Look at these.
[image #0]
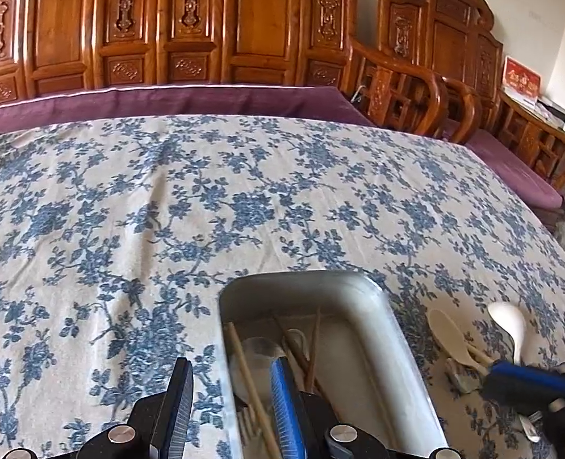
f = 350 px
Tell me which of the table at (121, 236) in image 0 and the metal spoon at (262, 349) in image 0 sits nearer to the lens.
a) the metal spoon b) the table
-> a)
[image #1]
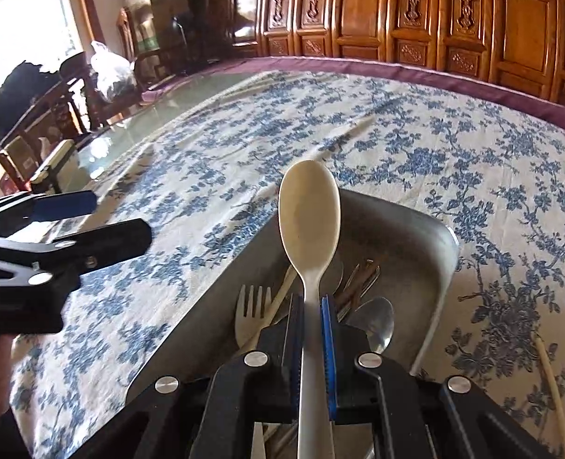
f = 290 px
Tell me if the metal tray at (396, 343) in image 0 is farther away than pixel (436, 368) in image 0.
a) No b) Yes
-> a)
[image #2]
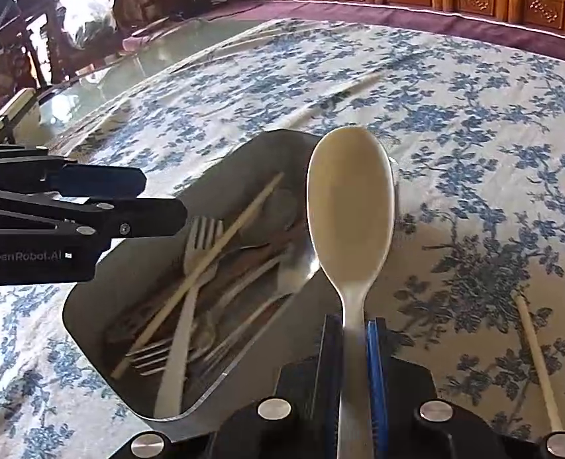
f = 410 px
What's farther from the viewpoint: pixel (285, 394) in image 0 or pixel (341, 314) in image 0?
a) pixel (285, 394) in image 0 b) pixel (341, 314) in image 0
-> b)
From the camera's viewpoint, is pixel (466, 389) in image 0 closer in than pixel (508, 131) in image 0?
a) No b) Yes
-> b)
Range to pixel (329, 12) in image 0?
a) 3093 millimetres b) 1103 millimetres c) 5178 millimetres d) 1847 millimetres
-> b)
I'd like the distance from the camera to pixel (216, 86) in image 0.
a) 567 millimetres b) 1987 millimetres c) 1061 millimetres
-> c)
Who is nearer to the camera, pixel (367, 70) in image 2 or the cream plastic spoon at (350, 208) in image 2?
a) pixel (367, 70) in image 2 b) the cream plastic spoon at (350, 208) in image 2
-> b)
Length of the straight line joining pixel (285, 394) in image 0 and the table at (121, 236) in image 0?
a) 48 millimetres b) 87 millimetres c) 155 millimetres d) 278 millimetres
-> d)
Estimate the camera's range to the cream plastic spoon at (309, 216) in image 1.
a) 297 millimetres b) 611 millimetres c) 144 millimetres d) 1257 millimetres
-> c)
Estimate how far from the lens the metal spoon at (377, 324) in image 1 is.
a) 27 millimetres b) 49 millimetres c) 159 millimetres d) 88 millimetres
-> c)
